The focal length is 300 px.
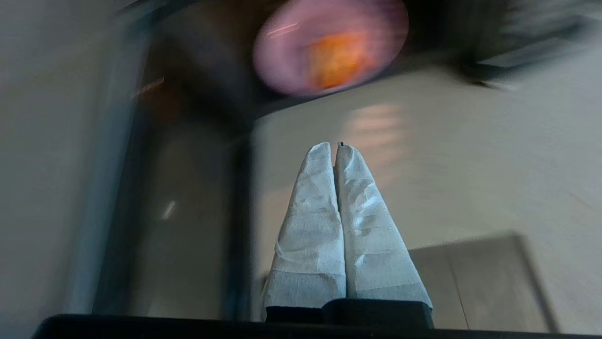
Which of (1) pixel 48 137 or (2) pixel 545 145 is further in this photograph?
(1) pixel 48 137

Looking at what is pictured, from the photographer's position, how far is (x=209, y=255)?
0.498 m

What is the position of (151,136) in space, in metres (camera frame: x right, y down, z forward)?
(-0.305, -0.067, 0.613)

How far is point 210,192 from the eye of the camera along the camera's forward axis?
0.533 meters

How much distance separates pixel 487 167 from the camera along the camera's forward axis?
41.2 cm

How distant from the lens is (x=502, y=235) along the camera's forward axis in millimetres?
384

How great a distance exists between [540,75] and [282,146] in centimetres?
39.5

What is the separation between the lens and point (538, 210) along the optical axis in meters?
0.380

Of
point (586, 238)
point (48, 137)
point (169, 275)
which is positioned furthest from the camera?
point (48, 137)

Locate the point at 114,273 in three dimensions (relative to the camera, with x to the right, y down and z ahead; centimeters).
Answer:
(-34.0, 18.9, 54.5)

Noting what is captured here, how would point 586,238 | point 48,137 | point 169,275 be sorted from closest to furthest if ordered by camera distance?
point 586,238 < point 169,275 < point 48,137

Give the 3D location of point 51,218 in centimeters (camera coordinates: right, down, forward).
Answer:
(-53.2, 10.4, 63.7)

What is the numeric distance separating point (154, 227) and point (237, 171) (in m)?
0.187

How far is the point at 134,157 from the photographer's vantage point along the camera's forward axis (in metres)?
0.610

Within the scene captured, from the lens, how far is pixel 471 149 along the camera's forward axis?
42.5 cm

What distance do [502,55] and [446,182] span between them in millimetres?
202

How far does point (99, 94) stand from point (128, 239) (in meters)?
0.374

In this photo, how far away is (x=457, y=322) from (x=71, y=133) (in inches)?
33.27

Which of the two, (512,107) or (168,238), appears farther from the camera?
(168,238)

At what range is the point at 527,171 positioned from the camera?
1.299 ft

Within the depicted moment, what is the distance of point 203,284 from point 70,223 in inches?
13.66

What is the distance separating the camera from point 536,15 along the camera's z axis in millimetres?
370
